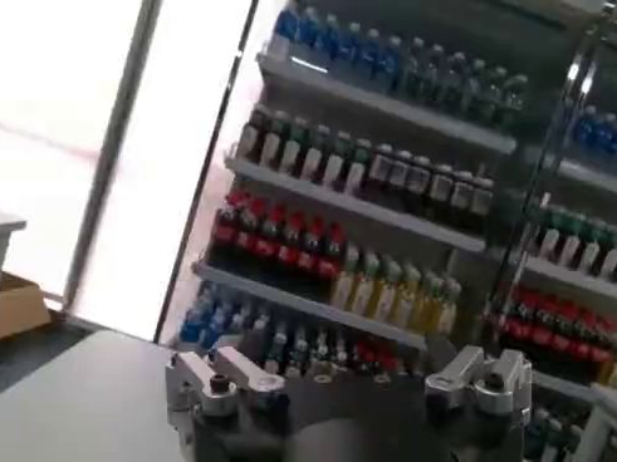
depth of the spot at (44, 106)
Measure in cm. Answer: It's roughly 196.8 centimetres from the lens.
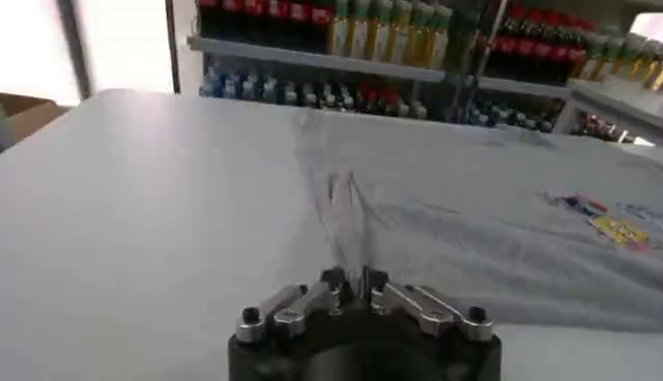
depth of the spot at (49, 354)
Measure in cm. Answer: It's roughly 16.5 centimetres from the lens.
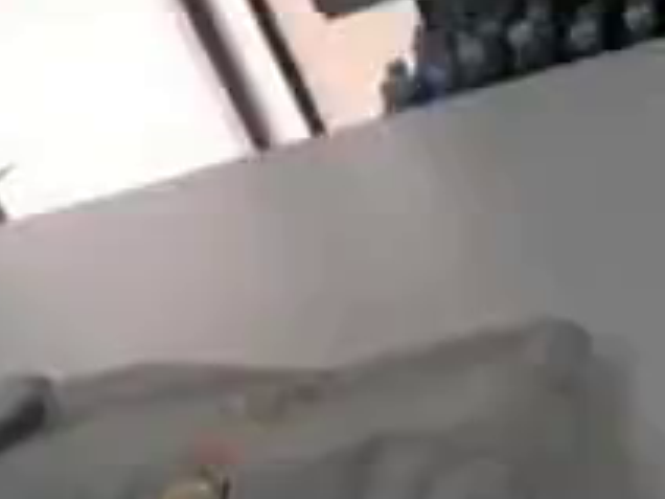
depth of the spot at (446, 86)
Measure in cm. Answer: It's roughly 143.0 centimetres from the lens.
